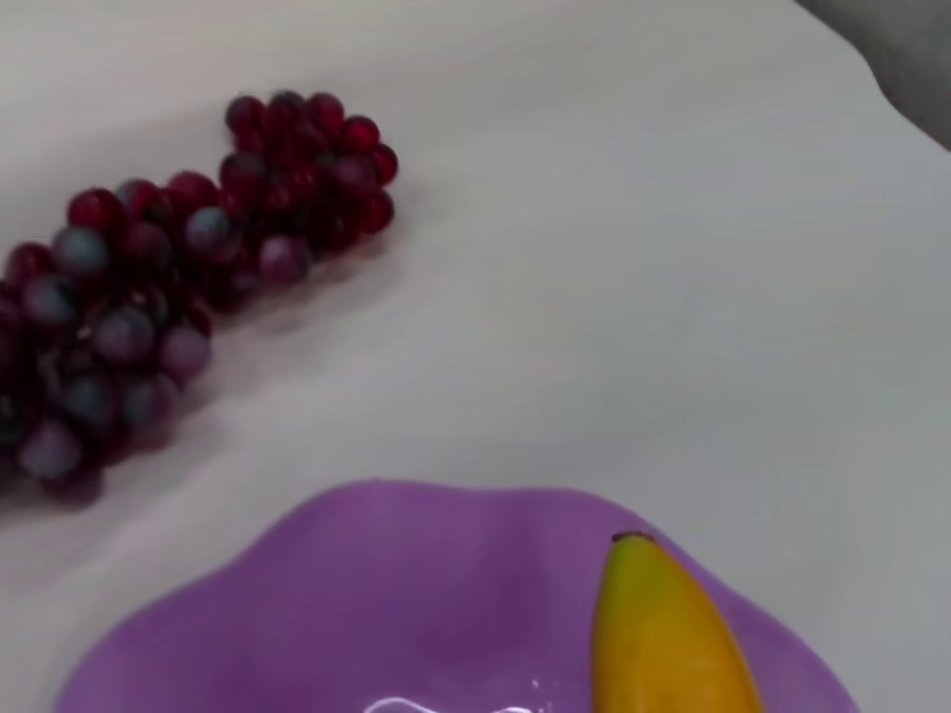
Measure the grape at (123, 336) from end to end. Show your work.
Actual span ≈ 1.9 cm
Edge pixels: (123, 306), (123, 364)
Span in pixels = 364 - 306 = 58 px
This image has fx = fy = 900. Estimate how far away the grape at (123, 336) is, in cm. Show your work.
Depth = focal length * actual span / span in pixels = 900 * 1.9 / 58 = 29.5 cm
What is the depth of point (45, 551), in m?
0.284
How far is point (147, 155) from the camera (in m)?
0.393
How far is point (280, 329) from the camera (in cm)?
34.8
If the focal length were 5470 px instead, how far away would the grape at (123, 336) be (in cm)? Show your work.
Depth = focal length * actual span / span in pixels = 5470 * 1.9 / 58 = 179.2 cm
